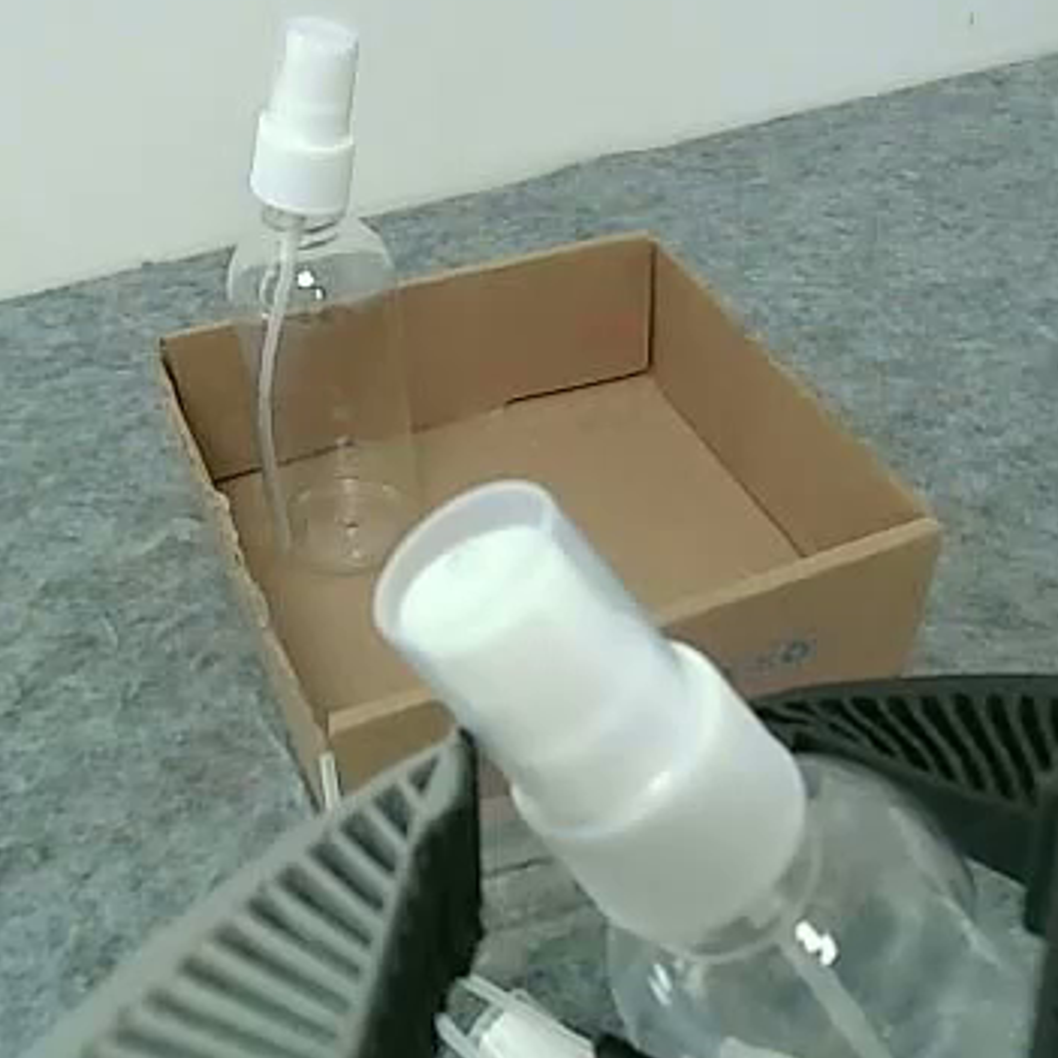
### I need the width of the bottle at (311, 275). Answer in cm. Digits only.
4.1

